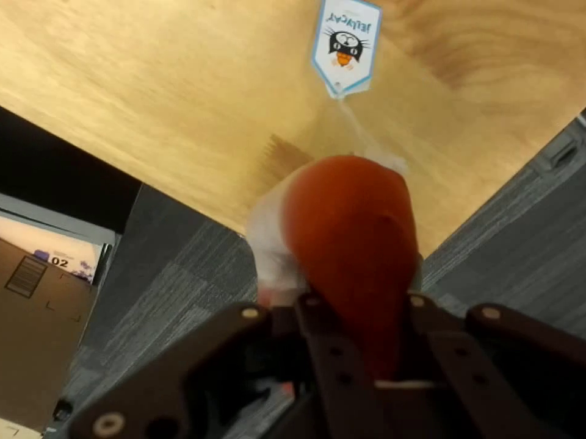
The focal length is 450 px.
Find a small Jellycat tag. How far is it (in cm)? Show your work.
Location: (350, 17)
Edges: (314, 43), (374, 53)
Size in pixels = √((374 - 314)² + (53 - 43)²) = 61 px
True size ≈ 3.3 cm
Depth = focal length · true size / size in pixels = 450 · 3.3 / 61 = 24.3 cm
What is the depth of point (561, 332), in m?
0.114
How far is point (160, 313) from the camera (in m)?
1.477
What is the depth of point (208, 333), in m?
0.111
